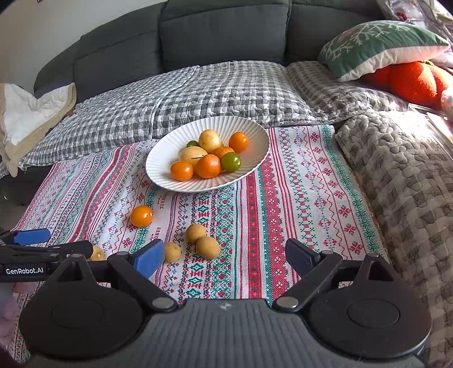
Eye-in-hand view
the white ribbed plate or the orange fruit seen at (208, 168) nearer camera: the orange fruit
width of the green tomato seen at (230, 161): 2.9 cm
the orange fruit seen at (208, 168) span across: 3.9 cm
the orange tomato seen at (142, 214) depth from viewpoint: 28.6 cm
